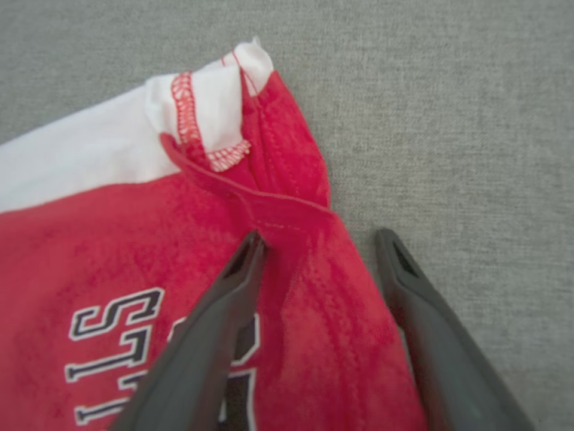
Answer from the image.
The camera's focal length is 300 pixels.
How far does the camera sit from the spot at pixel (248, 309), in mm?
84 millimetres
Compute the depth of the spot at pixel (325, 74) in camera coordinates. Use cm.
10.9 centimetres
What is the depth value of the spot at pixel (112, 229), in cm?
10.5 centimetres
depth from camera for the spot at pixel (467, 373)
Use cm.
5.8 centimetres
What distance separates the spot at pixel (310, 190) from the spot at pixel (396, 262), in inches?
1.4 inches
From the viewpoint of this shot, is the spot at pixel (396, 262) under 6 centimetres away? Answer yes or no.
no
